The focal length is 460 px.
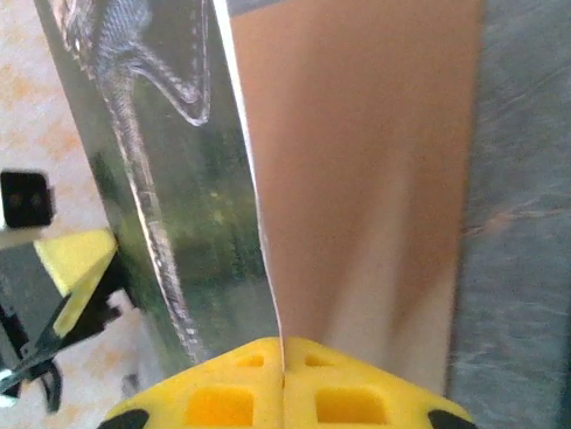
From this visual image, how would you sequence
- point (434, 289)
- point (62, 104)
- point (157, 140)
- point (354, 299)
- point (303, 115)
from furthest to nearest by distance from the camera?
point (62, 104) → point (303, 115) → point (354, 299) → point (434, 289) → point (157, 140)

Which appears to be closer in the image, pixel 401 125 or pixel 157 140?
pixel 157 140

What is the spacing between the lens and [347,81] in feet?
1.082

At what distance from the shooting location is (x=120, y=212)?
245 millimetres

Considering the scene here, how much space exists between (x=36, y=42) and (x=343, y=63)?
0.506m

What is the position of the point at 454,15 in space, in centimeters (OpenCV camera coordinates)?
(10.0, -11.7, 26.0)

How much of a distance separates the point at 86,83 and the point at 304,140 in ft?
0.628

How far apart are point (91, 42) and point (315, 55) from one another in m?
0.205

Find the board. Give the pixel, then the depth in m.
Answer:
[376,144], 0.314 m

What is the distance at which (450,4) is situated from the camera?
0.261m

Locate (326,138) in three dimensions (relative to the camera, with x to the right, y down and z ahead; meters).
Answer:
(0.032, -0.059, 0.352)

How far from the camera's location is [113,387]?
2.528 ft

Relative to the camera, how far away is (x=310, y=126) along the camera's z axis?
36.6 centimetres

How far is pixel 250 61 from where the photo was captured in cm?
42.5

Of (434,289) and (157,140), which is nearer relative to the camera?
(157,140)

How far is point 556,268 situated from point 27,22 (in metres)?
0.690

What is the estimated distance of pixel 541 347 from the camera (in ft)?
0.791

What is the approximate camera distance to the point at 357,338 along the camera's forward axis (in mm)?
342
